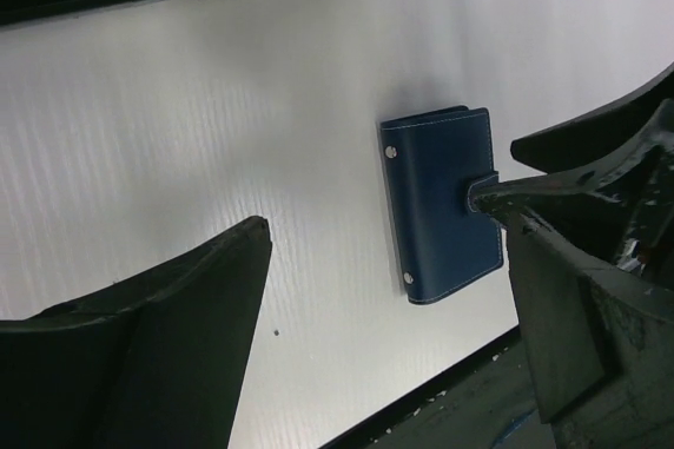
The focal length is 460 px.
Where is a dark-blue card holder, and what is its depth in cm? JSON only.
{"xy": [438, 151], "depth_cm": 26.2}
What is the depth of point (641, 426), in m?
0.070
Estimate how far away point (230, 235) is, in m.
0.122
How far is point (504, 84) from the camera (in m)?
0.324
